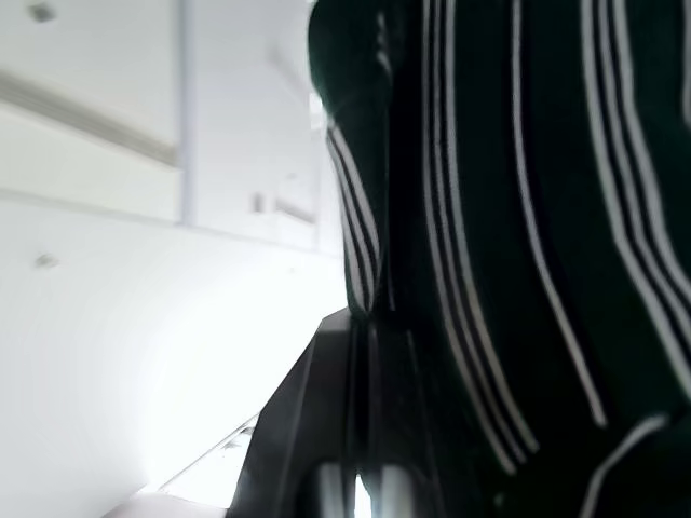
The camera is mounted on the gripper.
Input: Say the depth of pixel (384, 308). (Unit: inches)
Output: 3.4 in
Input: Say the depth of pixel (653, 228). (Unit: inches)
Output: 3.1 in
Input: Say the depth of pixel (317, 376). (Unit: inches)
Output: 2.7 in
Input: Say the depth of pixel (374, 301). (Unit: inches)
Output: 3.4 in
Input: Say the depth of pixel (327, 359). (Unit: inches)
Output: 2.8 in
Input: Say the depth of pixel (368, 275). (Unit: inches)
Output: 3.4 in
